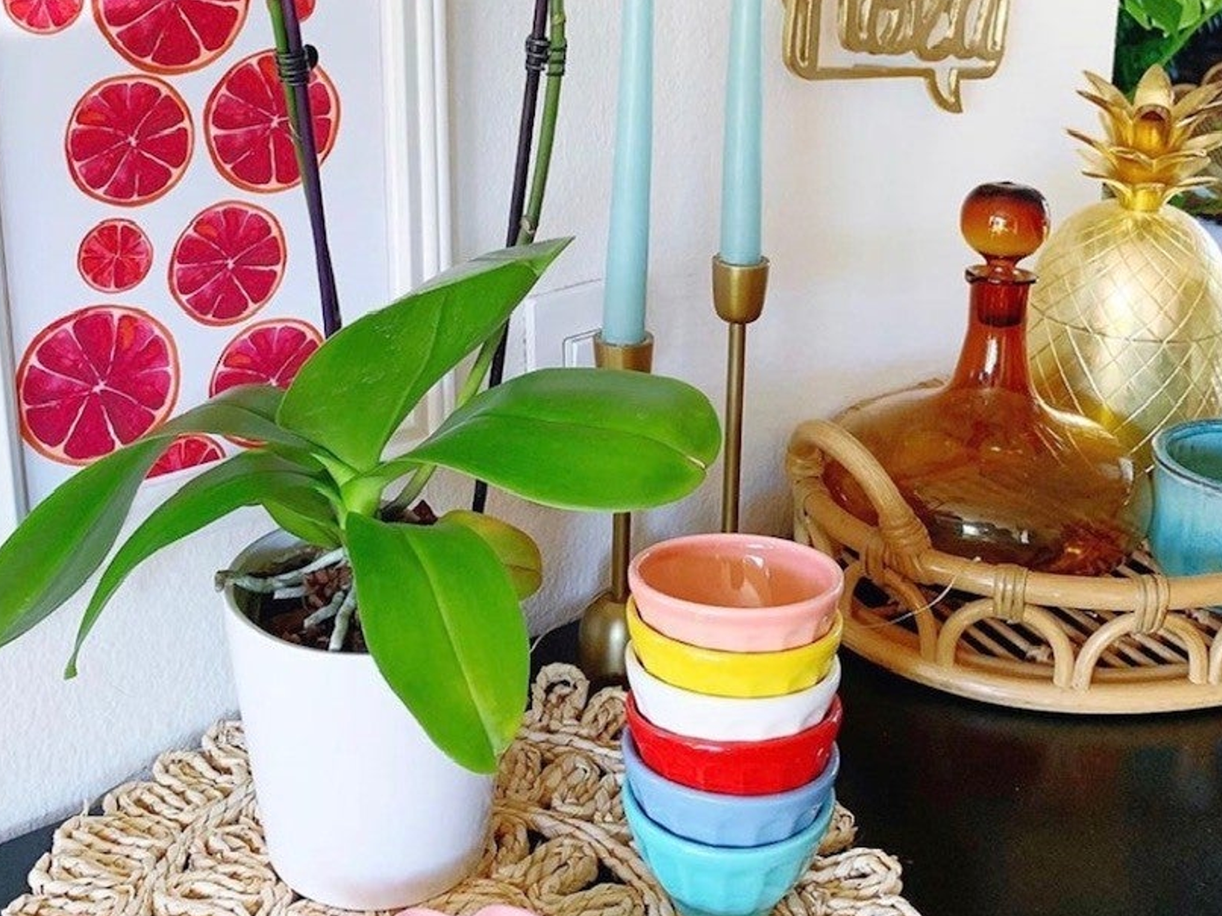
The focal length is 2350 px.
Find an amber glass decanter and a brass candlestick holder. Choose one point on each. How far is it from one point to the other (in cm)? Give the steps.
Amber glass decanter: at (997, 428), depth: about 126.7 cm
Brass candlestick holder: at (617, 595), depth: about 120.8 cm
Offset across the image: about 22.1 cm
Depth offset = 126.7 - 120.8 = 5.9 cm
Distance = sqrt(offset across the image^2 + depth offset^2) = sqrt(22.1^2 + 5.9^2) = 22.9 cm
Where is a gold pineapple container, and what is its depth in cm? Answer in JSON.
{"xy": [1139, 273], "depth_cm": 134.8}
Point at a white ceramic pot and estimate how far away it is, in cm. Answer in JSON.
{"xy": [349, 775], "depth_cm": 101.5}
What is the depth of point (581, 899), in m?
1.045
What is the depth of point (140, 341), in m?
1.101
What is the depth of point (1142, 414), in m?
1.362
